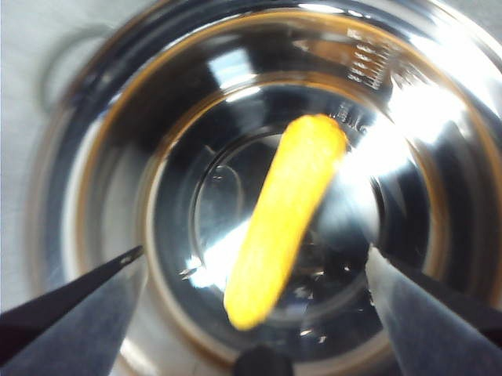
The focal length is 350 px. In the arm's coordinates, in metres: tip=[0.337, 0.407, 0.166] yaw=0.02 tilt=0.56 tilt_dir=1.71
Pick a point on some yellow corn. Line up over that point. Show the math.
Yellow corn: at (284, 215)
Spot straight below the gripper: (264, 254)
Error right in the image ≈ 0.011 m
Error up in the image ≈ 0.023 m
Image right, in the arm's axes = (cos(yaw), sin(yaw)) = (cos(0.02), sin(0.02)) = (1.000, 0.020)
Image up, in the arm's axes = (-sin(yaw), cos(yaw)) = (-0.020, 1.000)
Move = error right × image right + error up × image up = 0.011 × (1.000, 0.020) + 0.023 × (-0.020, 1.000) = (0.011, 0.023) m
Target = tip + move = (0.337, 0.407) + (0.011, 0.023) = (0.348, 0.430) m
Distance to move = √(0.011² + 0.023²) = 0.025 m
Lined up before moving (within 0.02 m)? 0.025 ≥ 0.02, so no
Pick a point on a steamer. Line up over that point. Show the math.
Steamer: at (93, 157)
Spot straight below the gripper: (264, 254)
Error right in the image ≈ -0.089 m
Error up in the image ≈ 0.049 m
Image right, in the arm's axes = (cos(yaw), sin(yaw)) = (cos(0.02), sin(0.02)) = (1.000, 0.020)
Image up, in the arm's axes = (-sin(yaw), cos(yaw)) = (-0.020, 1.000)
Move = error right × image right + error up × image up = -0.089 × (1.000, 0.020) + 0.049 × (-0.020, 1.000) = (-0.090, 0.047) m
Target = tip + move = (0.337, 0.407) + (-0.090, 0.047) = (0.247, 0.454) m
Distance to move = √((-0.090)² + 0.047²) = 0.102 m
Lined up before moving (within 0.02 m)? 0.102 ≥ 0.02, so no
